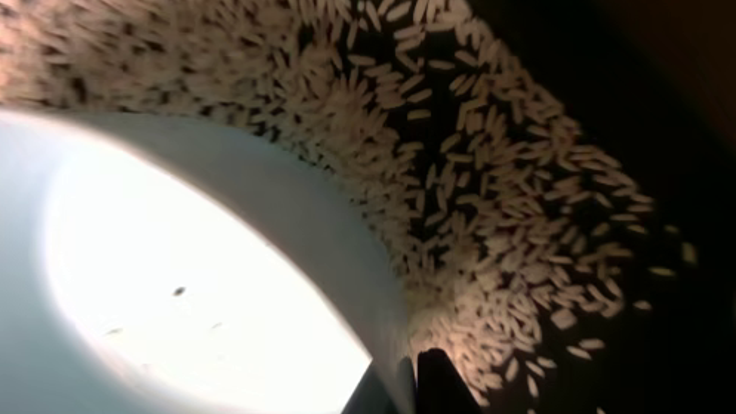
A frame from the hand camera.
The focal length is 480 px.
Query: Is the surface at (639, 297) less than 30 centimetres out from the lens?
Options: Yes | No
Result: Yes
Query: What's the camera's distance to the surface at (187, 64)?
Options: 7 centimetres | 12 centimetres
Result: 12 centimetres
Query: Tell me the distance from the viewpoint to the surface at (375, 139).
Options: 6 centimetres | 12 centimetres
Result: 12 centimetres
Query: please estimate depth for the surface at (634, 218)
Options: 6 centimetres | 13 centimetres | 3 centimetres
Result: 13 centimetres
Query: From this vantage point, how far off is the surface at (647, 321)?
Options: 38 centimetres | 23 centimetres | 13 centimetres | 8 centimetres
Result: 13 centimetres
